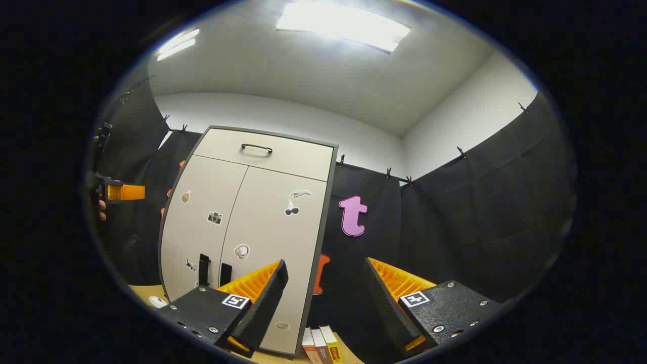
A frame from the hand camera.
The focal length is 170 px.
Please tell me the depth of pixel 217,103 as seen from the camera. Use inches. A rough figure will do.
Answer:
Around 62 in.
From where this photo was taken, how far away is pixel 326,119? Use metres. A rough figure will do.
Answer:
Around 2.11 m.
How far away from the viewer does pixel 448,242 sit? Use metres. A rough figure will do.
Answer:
Around 0.53 m.
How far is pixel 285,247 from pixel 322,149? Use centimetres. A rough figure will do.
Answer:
Around 38 cm.
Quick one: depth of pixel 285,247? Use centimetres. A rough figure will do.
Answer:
Around 38 cm.
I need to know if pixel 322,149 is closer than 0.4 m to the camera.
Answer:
No.
